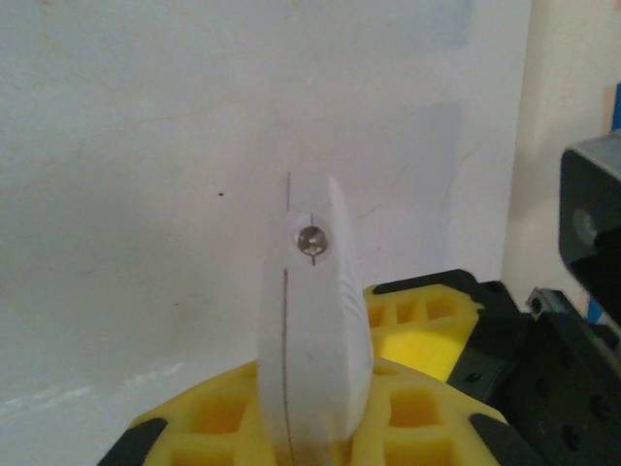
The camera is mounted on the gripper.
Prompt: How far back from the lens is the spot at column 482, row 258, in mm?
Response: Approximately 549 mm.

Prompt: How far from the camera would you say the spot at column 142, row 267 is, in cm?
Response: 15.7 cm.

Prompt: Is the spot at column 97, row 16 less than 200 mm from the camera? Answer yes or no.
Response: Yes

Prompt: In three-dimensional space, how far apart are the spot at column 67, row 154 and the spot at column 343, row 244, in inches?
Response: Looks like 4.4 in.

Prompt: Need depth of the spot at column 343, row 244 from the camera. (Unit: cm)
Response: Around 7.2 cm.

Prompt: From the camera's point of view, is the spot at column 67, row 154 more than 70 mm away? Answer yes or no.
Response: Yes

